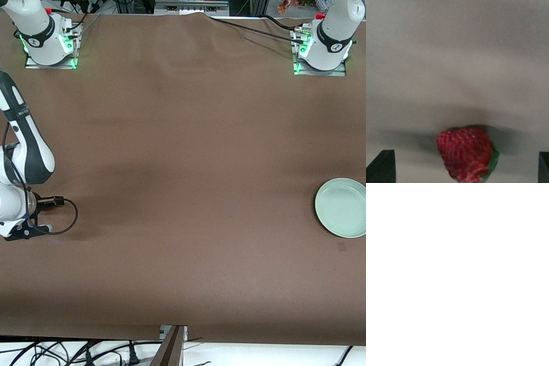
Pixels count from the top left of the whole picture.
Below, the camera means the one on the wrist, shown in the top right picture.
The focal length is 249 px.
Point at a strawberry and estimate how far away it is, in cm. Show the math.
Position in the image: (467, 154)
Edge pixels: (444, 165), (493, 144)
Apparent span = √((493 − 444)² + (165 − 144)²) = 53 px
Physical span ≈ 3.1 cm
Depth = focal length × physical span / apparent span = 249 × 3.1 / 53 = 14.6 cm
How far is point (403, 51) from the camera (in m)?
0.14
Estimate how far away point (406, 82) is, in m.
0.15
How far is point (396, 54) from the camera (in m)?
0.14
